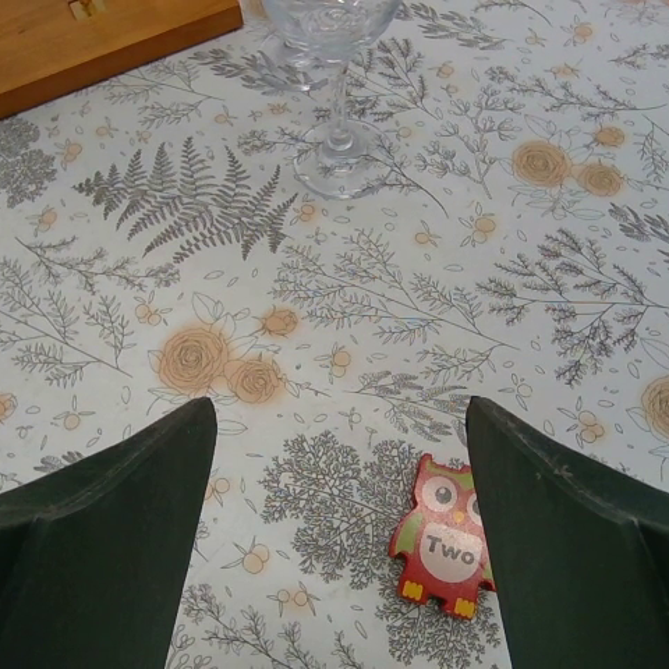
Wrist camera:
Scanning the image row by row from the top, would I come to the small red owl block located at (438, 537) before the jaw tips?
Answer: No.
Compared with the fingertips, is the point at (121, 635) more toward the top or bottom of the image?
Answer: Bottom.
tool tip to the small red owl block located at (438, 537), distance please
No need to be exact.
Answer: 0.15 meters.
